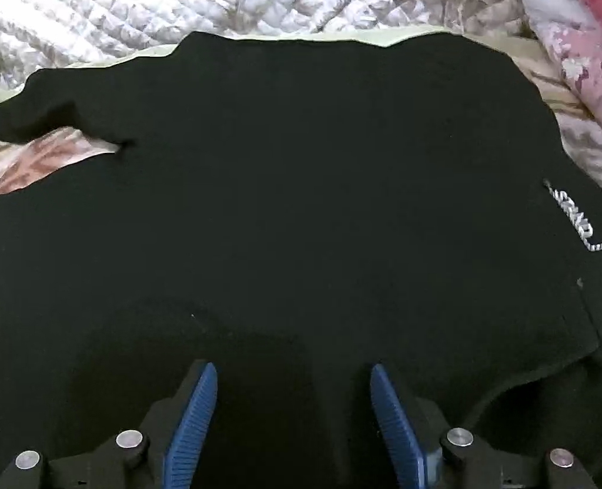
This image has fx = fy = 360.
(1) If you stretched a string from pixel <232, 237> straight to pixel <285, 469>, how long would it be?
Solution: It's about 100 mm.
(2) Would you say pixel <232, 237> is behind pixel <285, 469>, depth-wise, from the camera's view?
Solution: Yes
(3) Now determine: pixel <105, 421> or pixel <144, 448>, which is farther from the camera?
Solution: Pixel <105, 421> is the farther one.
